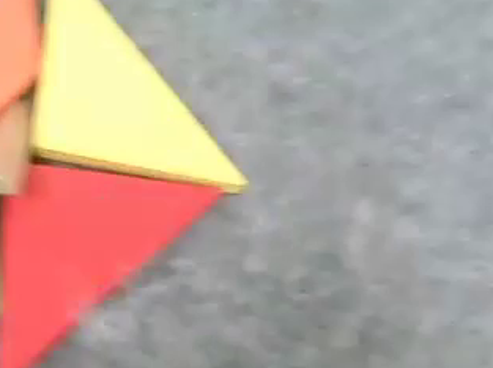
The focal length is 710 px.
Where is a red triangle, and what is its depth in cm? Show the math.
Pixel: (82, 249)
Edges: (24, 193), (112, 291)
Size in pixels = √((112 − 24)² + (291 − 193)²) = 132 px
Actual size ≈ 4.0 cm
Distance from the camera = focal length × actual size / size in pixels = 710 × 4.0 / 132 = 21.5 cm
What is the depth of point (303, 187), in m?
0.254
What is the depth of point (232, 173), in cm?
23.9
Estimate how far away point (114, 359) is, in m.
0.215
